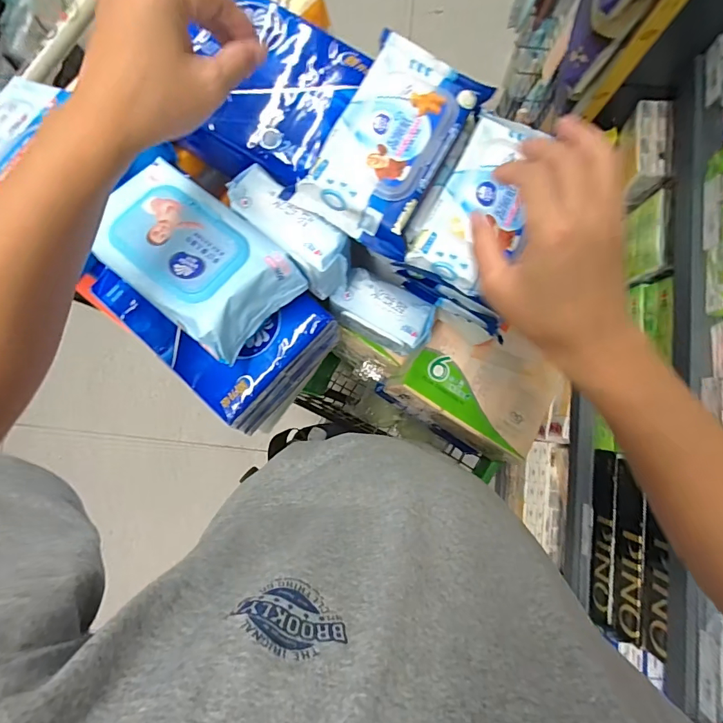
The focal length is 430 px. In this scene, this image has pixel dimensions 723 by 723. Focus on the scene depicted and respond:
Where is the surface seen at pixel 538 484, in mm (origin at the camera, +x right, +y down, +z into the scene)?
(456, 318, 1101)

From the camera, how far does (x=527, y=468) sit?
44.07 inches

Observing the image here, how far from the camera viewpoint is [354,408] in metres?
0.929

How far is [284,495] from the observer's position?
341 mm

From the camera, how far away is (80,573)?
173 millimetres

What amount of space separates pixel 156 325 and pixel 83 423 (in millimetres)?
1169

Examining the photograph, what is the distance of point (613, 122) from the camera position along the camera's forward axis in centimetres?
83.9

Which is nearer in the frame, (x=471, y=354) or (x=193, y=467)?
(x=471, y=354)

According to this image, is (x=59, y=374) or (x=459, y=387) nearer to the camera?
(x=459, y=387)

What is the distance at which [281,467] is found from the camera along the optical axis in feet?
1.343

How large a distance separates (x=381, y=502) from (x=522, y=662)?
12.9 cm

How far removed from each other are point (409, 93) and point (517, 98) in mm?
908

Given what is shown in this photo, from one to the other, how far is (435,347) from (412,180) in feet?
0.848

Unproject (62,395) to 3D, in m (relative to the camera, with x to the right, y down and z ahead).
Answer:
(-0.929, 0.107, 1.329)

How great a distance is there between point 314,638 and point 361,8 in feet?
6.308

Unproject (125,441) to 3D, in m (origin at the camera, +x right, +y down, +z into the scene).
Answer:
(-0.726, 0.247, 1.318)

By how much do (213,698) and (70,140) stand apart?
278mm

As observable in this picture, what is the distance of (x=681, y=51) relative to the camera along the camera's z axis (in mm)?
718

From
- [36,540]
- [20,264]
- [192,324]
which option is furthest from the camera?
[192,324]

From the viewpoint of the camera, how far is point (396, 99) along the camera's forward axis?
0.373 meters

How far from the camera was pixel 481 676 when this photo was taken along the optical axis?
0.205m

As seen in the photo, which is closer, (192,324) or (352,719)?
(352,719)

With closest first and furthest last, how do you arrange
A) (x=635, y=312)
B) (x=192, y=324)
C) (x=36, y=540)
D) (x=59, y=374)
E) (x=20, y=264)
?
(x=36, y=540), (x=20, y=264), (x=192, y=324), (x=635, y=312), (x=59, y=374)
